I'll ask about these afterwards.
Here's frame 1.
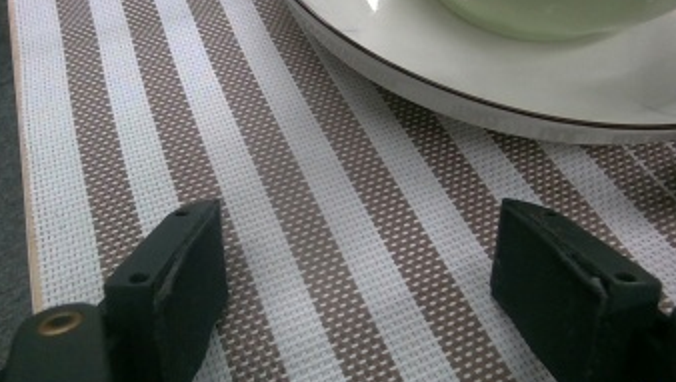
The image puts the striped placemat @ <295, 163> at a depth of 125 mm.
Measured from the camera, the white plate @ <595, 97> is 136 mm away.
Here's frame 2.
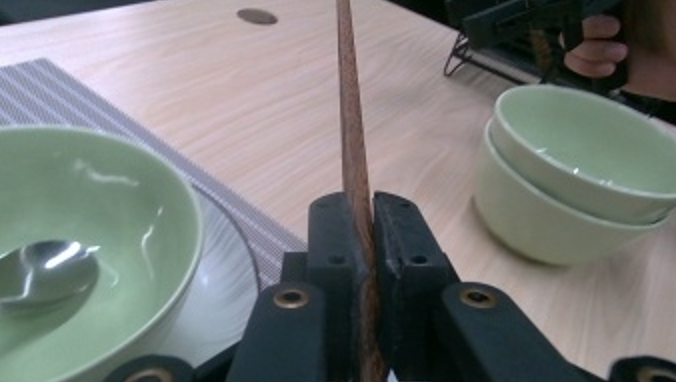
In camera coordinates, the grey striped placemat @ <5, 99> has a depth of 304 mm.
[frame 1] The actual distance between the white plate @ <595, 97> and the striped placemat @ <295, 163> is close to 94 mm.
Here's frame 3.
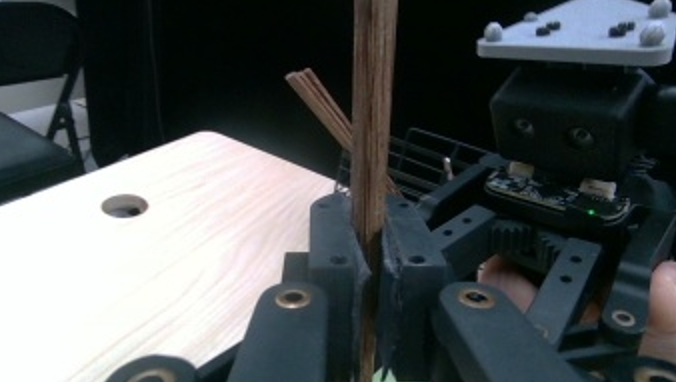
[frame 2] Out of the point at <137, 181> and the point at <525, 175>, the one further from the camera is the point at <525, 175>.
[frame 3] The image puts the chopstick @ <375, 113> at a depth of 86 mm.
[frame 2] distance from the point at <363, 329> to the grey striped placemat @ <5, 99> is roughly 345 mm
